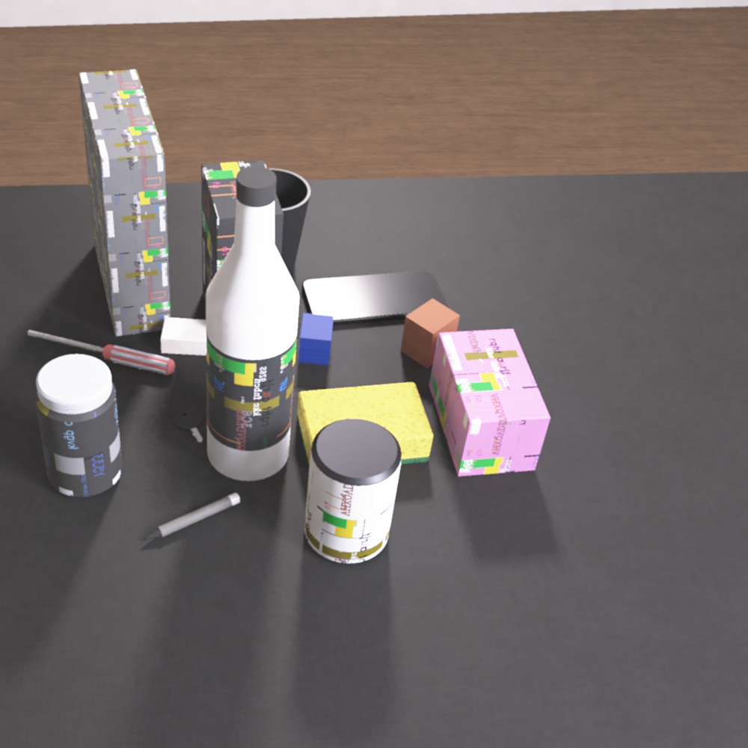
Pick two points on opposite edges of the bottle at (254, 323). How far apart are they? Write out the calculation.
Real size ~ 7.4 cm
Edges: (206, 323), (297, 323)
Size in pixels = 297 - 206 = 91 px
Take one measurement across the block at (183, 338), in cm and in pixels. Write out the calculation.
Real size ~ 3.6 cm
Edges: (183, 353), (185, 319)
Size in pixels = sqrt((185 - 183)**2 + (353 - 319)**2) = 34 px
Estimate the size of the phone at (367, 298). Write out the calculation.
Real size ~ 15.0 cm
Edges: (307, 303), (440, 293)
Size in pixels = sqrt((440 - 307)**2 + (303 - 293)**2) = 133 px
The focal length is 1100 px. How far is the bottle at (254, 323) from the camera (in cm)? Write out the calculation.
Depth = focal length * real size / size in pixels = 1100 * 7.4 / 91 = 89.5 cm
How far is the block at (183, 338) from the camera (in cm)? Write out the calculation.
Depth = focal length * real size / size in pixels = 1100 * 3.6 / 34 = 116.5 cm
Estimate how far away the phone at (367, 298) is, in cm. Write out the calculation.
Depth = focal length * real size / size in pixels = 1100 * 15.0 / 133 = 124.1 cm
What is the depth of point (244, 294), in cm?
86.5
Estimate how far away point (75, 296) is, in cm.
116.2
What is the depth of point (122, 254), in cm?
105.6
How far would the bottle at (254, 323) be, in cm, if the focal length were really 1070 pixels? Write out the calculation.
Depth = focal length * real size / size in pixels = 1070 * 7.4 / 91 = 87.0 cm
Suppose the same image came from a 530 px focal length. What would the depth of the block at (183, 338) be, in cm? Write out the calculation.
Depth = focal length * real size / size in pixels = 530 * 3.6 / 34 = 56.1 cm
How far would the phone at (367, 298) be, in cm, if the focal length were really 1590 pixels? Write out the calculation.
Depth = focal length * real size / size in pixels = 1590 * 15.0 / 133 = 179.3 cm
